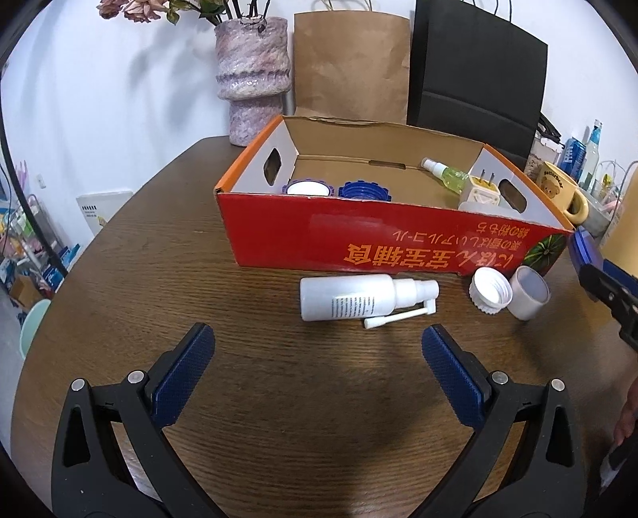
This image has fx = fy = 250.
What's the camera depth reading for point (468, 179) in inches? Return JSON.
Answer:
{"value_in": 9.0}
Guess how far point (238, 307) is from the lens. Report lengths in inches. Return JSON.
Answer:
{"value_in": 6.6}
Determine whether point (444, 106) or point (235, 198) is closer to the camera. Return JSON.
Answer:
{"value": "point (235, 198)"}
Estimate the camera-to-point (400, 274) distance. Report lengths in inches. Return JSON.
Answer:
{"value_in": 7.5}
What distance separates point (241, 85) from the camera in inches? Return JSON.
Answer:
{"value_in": 12.0}
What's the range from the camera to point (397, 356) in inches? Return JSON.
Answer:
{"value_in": 5.6}
